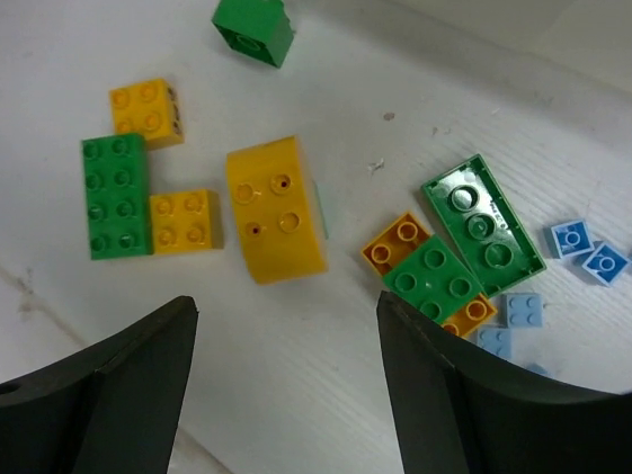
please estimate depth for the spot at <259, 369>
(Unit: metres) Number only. 0.24
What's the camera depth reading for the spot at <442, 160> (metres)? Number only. 0.23
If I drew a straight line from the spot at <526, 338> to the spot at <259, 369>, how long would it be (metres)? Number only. 0.14
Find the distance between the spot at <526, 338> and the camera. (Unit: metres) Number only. 0.22
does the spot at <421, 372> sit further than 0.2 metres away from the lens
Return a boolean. False
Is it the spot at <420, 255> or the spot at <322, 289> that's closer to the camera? spot at <420, 255>
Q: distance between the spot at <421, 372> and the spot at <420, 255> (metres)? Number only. 0.10
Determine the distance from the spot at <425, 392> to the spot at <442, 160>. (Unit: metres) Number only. 0.16
